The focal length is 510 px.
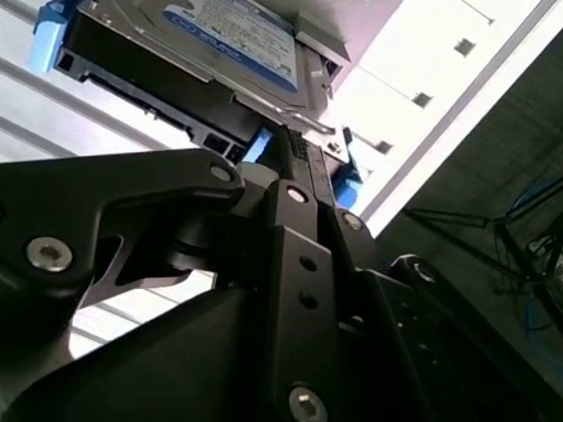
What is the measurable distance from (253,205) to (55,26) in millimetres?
80

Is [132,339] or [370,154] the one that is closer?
[132,339]

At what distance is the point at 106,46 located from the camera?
0.151 m

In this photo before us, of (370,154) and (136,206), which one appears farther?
(370,154)

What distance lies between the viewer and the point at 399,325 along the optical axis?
0.087 meters

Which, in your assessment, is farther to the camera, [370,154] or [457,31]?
[370,154]

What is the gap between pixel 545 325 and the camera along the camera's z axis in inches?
61.04

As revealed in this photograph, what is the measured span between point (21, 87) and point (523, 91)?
1133 millimetres

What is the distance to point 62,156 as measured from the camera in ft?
1.142

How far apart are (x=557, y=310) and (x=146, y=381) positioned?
1.177 m

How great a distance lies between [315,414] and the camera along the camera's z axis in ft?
0.214

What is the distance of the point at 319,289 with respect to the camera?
8.9cm

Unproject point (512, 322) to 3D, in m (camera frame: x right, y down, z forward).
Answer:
(0.685, 0.332, 1.544)

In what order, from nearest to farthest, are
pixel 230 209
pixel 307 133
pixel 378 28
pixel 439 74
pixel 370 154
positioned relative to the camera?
pixel 230 209
pixel 307 133
pixel 378 28
pixel 439 74
pixel 370 154

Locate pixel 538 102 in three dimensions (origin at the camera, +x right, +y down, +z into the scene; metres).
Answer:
(0.592, -0.250, 1.185)

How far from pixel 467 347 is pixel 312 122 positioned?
0.334 ft

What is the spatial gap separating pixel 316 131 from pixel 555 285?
1091mm

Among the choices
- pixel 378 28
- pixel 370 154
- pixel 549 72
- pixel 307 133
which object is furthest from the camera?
pixel 549 72

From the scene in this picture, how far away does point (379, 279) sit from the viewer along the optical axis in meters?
0.098

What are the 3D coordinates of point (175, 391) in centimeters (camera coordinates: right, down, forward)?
(-1.4, 2.3, 6.6)

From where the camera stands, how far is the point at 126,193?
3.57 inches

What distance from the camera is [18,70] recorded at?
31.1 cm

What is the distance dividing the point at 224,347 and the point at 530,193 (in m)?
1.395
